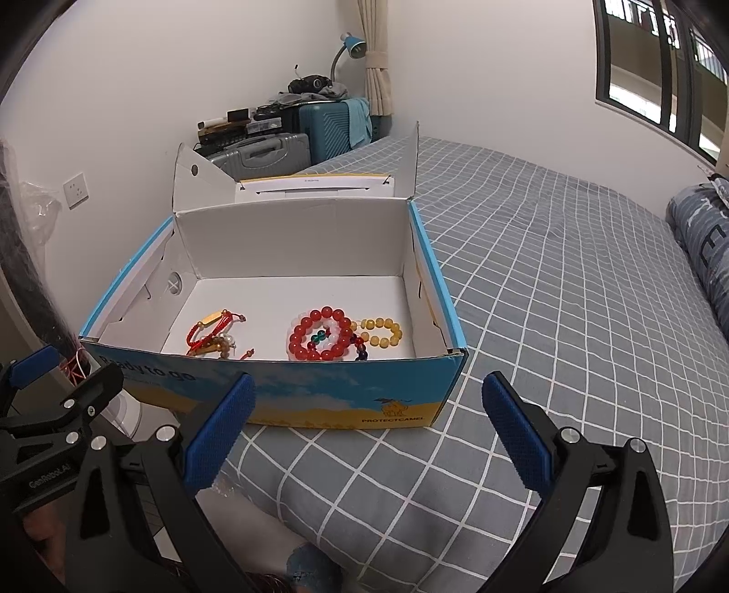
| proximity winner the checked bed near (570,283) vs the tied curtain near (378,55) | The checked bed |
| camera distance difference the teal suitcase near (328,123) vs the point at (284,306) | 625 mm |
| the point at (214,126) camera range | 758 mm |
